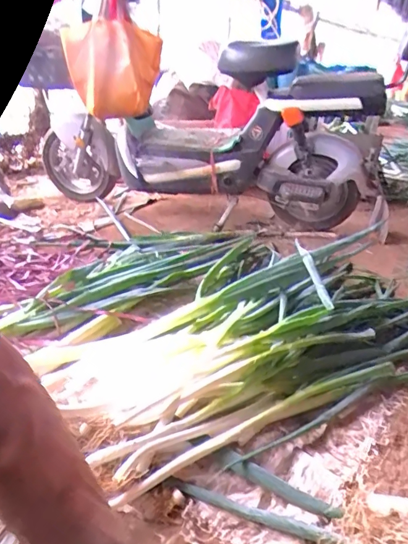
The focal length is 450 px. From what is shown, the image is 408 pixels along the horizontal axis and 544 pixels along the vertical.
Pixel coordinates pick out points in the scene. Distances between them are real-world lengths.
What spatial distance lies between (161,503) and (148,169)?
1280mm

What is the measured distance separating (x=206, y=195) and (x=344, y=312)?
38.56 inches

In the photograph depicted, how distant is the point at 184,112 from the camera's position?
252.0 centimetres

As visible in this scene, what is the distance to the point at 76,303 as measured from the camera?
1.057m

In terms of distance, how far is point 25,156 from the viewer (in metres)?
2.200

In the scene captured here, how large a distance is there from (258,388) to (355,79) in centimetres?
112.6

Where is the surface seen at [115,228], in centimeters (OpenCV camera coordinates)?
(-32.0, -15.8, 163.2)

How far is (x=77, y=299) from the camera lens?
1067 millimetres

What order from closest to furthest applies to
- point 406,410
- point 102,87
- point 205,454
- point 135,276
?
point 205,454 < point 406,410 < point 135,276 < point 102,87

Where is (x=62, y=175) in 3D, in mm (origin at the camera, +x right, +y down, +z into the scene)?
(-604, -412, 1911)

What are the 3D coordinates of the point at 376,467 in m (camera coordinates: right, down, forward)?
(0.279, 0.315, 0.724)

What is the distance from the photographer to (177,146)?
1.721 m

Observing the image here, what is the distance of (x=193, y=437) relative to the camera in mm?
709

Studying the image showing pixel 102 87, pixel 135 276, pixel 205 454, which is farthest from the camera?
pixel 102 87

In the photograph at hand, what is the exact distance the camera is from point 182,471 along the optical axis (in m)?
0.675

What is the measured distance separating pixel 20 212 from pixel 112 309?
33.16 inches

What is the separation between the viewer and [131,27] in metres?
1.385

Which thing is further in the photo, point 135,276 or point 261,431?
point 135,276

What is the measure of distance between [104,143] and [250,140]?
1.886 ft

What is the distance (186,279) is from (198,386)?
503 mm

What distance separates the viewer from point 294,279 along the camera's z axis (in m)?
1.118

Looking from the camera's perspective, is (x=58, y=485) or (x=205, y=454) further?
(x=205, y=454)

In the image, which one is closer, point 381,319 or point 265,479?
point 265,479
